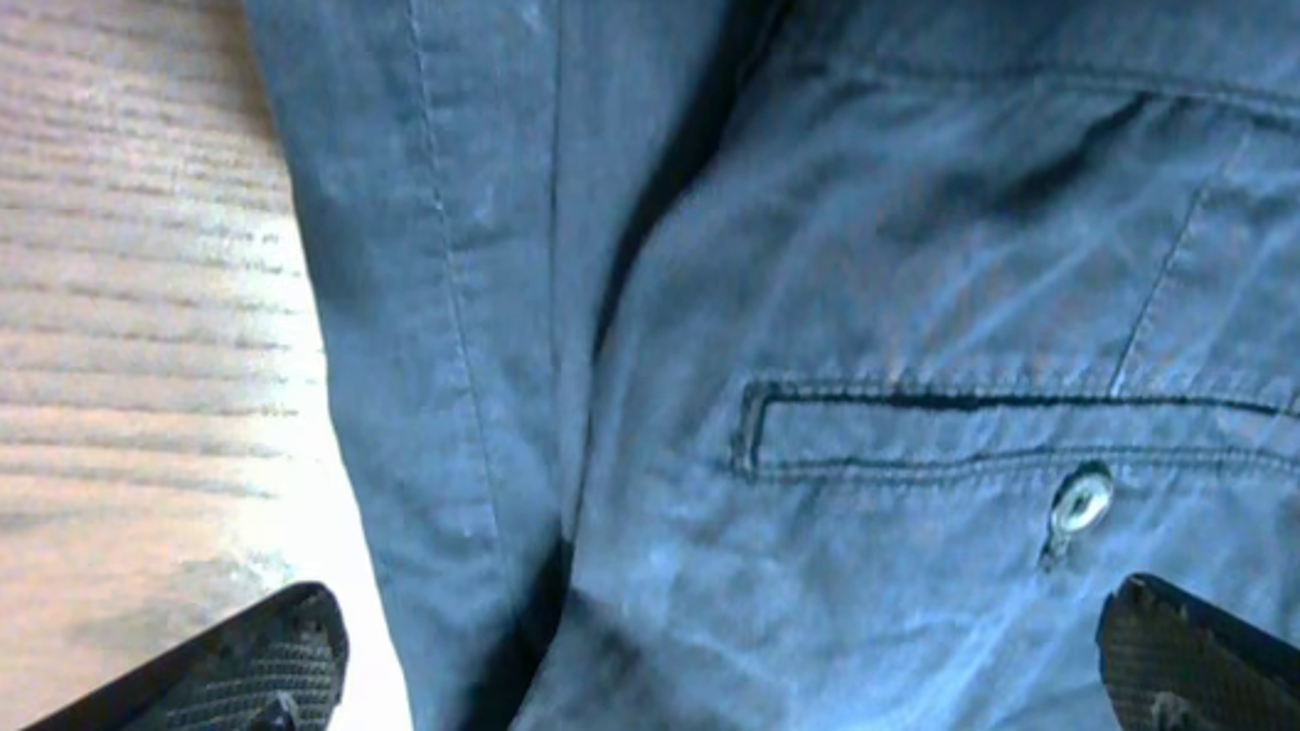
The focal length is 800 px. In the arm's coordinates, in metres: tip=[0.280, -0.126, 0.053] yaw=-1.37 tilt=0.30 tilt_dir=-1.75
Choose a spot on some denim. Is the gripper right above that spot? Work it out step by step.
Denim: at (858, 210)
Spot straight below the gripper: (624, 338)
Error right in the image ≈ 0.045 m
Error up in the image ≈ 0.020 m
Image right, in the arm's axes = (cos(yaw), sin(yaw)) = (cos(-1.37), sin(-1.37)) = (0.199, -0.980)
Image up, in the arm's axes = (-sin(yaw), cos(yaw)) = (0.980, 0.199)
Move = error right * image right + error up * image up = 0.045 * (0.199, -0.980) + 0.020 * (0.980, 0.199) = (0.029, -0.040) m
Goal = tip + move = (0.280, -0.126) + (0.029, -0.040) = (0.309, -0.166) m
Length of the move = sqrt(0.029^2 + (-0.040)^2) = 0.049 m
Lined up (within 0.02 m)? 0.049 >= 0.02, so no
